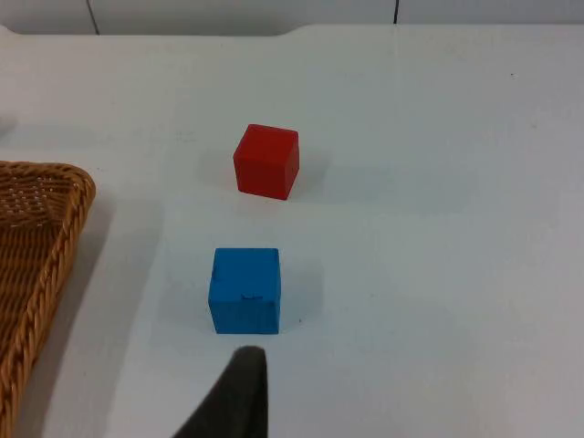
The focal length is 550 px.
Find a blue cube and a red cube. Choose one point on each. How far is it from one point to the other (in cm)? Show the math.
Blue cube: at (245, 290), depth ≈ 40.2 cm
Red cube: at (266, 161), depth ≈ 49.4 cm
Difference in the image plane ≈ 10.6 cm
Depth difference = 49.4 - 40.2 = 9.2 cm
Total distance = √(difference in the image plane² + depth difference²) = √(10.6² + 9.2²) = 14.0 cm
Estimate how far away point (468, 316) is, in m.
0.44
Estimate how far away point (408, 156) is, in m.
0.56
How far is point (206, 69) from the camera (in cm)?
67.2
